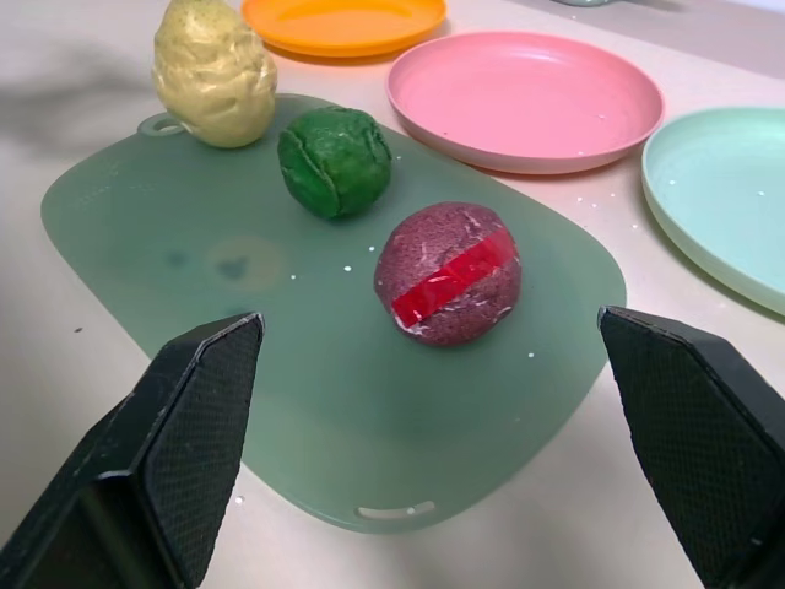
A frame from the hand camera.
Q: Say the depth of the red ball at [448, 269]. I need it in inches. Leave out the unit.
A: 7.2
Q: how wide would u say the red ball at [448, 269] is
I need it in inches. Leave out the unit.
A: 2.3
